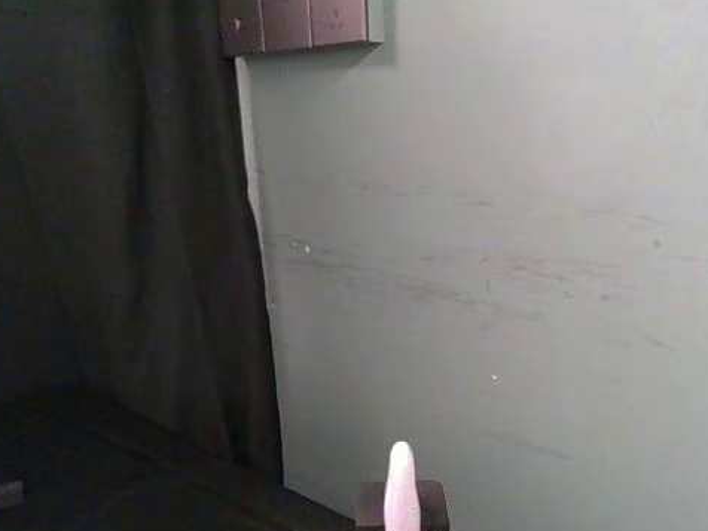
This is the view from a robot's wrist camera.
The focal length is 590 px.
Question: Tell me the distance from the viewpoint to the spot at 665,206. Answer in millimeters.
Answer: 621

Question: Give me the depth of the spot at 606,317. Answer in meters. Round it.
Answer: 0.69

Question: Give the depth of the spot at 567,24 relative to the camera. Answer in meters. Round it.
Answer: 0.63

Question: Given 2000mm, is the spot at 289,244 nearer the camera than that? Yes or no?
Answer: yes

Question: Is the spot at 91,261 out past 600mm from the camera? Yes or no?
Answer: yes

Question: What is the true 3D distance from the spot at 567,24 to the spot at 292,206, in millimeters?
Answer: 481

